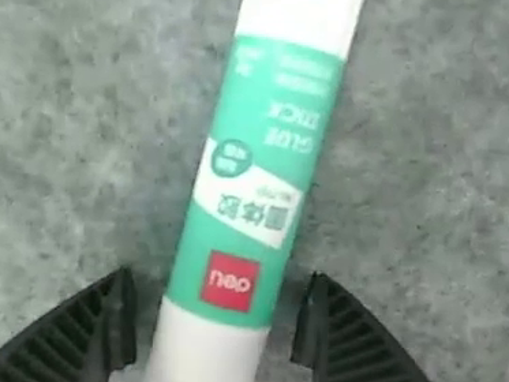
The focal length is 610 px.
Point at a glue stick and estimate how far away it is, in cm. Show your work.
Pixel: (250, 195)
Endpoints: (194, 187), (299, 216)
Span in pixels = √((299 − 194)² + (216 − 187)²) = 109 px
True span ≈ 2.0 cm
Depth = focal length × true span ÷ span in pixels = 610 × 2.0 ÷ 109 = 11.2 cm
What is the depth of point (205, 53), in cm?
11.8
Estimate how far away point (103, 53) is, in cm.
11.6
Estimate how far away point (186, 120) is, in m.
0.119
